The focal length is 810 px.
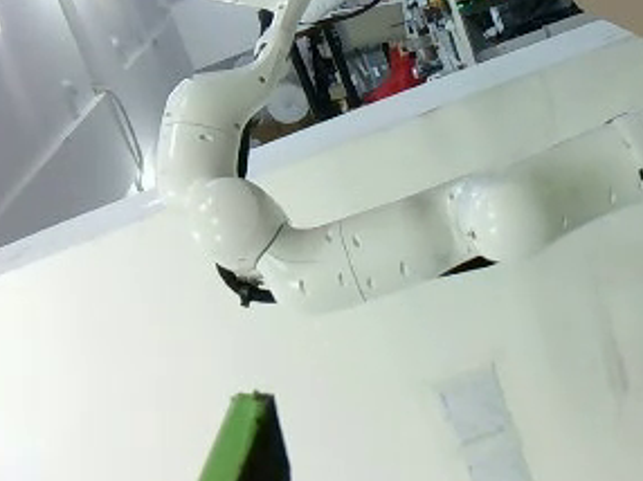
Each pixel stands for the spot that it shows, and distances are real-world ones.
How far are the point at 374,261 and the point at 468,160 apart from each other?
40.51 inches

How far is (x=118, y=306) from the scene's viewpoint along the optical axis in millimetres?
2148

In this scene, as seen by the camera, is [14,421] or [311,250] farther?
[14,421]

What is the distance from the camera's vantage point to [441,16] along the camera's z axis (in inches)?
118.59

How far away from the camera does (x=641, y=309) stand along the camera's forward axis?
222.1cm

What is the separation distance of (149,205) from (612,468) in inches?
65.49

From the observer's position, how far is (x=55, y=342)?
2.19 m

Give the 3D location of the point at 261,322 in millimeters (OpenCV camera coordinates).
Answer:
(-162, 221, 2180)

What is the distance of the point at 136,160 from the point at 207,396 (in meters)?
2.30

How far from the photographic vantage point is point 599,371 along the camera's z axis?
2.31 metres

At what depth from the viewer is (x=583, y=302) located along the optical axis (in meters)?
2.20

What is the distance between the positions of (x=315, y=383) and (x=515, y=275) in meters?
0.63

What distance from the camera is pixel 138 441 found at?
232.7cm

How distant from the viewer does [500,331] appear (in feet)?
7.29

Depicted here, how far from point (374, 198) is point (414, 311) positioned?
1.223 ft

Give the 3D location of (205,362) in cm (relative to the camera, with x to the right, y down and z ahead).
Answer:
(-32.3, 34.0, 222.2)

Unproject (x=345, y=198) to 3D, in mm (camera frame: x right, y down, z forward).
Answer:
(57, -101, 1986)

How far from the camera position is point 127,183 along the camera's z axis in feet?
13.44

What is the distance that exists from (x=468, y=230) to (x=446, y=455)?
5.226 feet

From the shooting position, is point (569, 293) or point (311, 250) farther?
point (569, 293)
